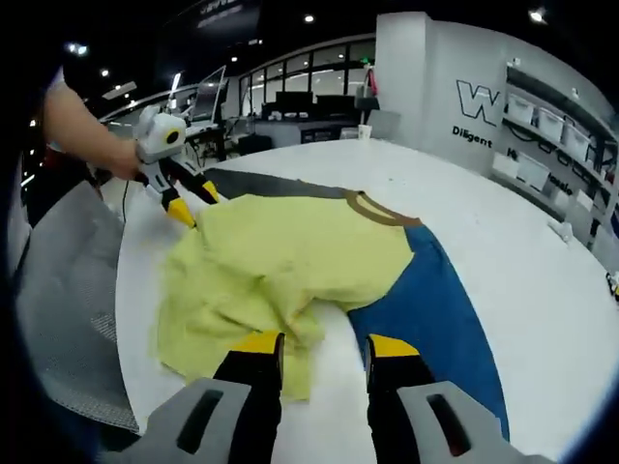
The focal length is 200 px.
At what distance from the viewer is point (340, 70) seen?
291.9 cm

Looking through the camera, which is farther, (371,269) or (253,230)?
(253,230)

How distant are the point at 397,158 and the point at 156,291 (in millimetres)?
808

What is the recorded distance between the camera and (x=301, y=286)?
0.517 ft

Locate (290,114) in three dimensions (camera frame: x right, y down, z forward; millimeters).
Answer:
(-425, -1810, 2483)

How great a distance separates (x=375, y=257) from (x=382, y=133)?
239.5cm

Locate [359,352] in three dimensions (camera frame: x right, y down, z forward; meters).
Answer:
(0.032, 0.091, 0.150)

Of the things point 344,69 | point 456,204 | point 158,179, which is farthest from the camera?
point 344,69

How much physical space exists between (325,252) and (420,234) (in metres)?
0.146

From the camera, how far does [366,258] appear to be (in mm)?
233

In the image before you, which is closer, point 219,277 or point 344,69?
point 219,277

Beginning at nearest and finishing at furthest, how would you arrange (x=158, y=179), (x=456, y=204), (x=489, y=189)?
(x=158, y=179) < (x=456, y=204) < (x=489, y=189)

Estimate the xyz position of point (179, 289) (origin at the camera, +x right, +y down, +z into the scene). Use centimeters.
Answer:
(-13.3, 4.5, 15.7)

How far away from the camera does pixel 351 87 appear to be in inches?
117.34

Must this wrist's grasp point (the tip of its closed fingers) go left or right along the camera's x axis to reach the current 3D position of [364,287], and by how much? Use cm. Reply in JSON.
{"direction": "right", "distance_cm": 2.8}

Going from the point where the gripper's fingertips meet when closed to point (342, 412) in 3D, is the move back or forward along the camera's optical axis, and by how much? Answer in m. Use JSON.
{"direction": "back", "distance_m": 0.019}

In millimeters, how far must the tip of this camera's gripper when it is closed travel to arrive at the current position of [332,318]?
51

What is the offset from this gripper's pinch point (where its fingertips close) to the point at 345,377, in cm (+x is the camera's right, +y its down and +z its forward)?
(0.8, 4.9, 0.4)

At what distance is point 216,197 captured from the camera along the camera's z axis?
29.0cm

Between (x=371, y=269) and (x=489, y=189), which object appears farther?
(x=489, y=189)

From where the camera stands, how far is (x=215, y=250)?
22.2cm

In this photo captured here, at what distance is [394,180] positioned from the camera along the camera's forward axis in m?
0.475

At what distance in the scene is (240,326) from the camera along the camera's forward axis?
155 millimetres

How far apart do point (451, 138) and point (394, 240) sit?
256.9cm

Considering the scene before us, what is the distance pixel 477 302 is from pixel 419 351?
110 mm

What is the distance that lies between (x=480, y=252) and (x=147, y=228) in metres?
0.589

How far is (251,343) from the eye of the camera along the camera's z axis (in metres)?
0.086
